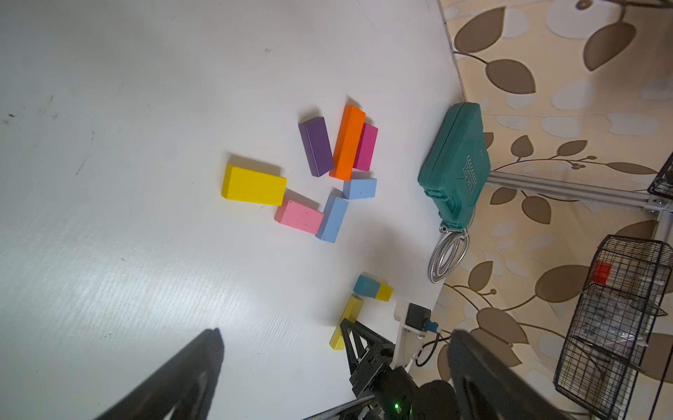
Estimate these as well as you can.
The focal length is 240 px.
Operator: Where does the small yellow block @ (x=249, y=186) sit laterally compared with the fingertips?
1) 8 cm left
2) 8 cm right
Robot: 1) 8 cm left
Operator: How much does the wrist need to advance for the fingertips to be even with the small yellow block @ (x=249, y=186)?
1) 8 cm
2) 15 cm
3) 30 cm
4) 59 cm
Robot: 2) 15 cm
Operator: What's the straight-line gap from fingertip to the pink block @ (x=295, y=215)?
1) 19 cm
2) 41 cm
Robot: 1) 19 cm
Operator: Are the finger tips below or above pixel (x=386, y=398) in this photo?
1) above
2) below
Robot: 1) above
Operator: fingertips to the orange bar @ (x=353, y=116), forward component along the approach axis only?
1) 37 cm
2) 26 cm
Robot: 2) 26 cm
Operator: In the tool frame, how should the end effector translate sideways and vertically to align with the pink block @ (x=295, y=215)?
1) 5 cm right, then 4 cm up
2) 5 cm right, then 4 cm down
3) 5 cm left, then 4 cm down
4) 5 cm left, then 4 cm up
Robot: 3) 5 cm left, then 4 cm down
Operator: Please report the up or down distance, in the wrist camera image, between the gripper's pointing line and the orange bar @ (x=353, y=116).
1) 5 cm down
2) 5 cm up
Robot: 2) 5 cm up
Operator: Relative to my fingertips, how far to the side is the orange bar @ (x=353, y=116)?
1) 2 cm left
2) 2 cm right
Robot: 2) 2 cm right
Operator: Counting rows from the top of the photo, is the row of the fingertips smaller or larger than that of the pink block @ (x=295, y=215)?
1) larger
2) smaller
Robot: 1) larger
